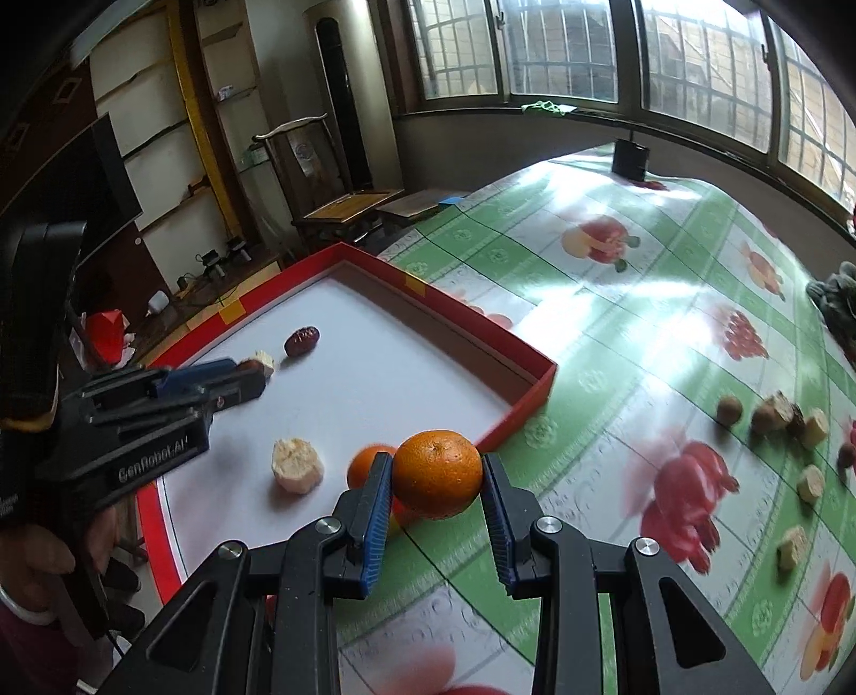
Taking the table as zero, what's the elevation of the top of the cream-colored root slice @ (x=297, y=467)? 3.1 cm.
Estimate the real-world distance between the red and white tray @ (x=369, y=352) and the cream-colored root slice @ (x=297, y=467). 10.7 cm.
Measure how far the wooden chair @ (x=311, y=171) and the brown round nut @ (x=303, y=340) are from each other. 161.2 cm.
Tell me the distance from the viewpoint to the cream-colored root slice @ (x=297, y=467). 16.6 cm.
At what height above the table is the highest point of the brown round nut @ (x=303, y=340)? 3.0 cm.
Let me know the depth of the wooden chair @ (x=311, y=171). 136.5 cm.
